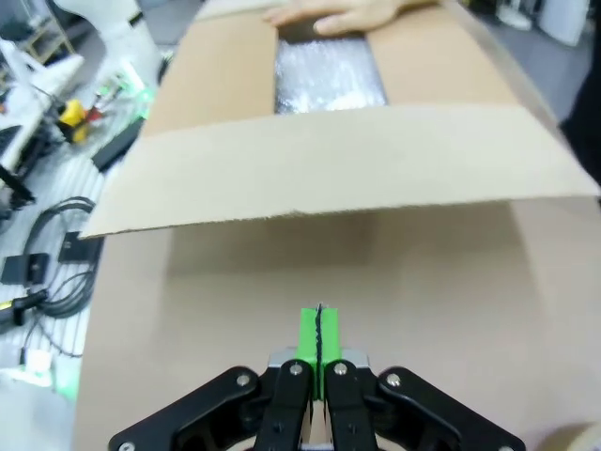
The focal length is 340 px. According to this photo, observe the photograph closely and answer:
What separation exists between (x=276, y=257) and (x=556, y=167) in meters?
0.25

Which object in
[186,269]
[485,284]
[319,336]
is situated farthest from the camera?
[186,269]

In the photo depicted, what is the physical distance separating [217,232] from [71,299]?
341 millimetres

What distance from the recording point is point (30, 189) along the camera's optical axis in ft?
2.10

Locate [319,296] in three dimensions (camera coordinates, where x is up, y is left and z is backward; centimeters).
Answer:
(-5.5, -1.6, -29.4)

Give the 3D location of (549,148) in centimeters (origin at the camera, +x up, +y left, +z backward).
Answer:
(6.3, -18.6, -20.1)

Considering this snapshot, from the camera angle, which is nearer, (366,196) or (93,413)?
(366,196)

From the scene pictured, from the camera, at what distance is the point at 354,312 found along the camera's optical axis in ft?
0.93

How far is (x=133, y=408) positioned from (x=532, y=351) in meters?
0.36

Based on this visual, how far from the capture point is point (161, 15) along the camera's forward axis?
9.203ft

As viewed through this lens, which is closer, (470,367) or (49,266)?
(470,367)

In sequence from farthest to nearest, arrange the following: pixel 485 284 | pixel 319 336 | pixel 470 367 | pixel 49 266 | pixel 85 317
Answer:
pixel 49 266, pixel 85 317, pixel 485 284, pixel 470 367, pixel 319 336

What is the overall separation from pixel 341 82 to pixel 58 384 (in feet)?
1.87

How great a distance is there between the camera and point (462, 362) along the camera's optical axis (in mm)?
249

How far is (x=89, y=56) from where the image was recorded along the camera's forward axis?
8.471 ft

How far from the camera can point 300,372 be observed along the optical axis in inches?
4.02

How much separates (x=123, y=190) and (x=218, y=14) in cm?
32.3

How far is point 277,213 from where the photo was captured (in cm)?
18.4

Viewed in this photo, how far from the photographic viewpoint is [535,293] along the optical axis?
267 millimetres

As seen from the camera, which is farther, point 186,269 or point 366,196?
point 186,269

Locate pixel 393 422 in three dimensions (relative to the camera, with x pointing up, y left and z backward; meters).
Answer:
(-0.059, -0.029, -0.093)

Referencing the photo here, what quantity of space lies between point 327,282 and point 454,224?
0.460ft

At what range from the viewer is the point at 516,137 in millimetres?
214
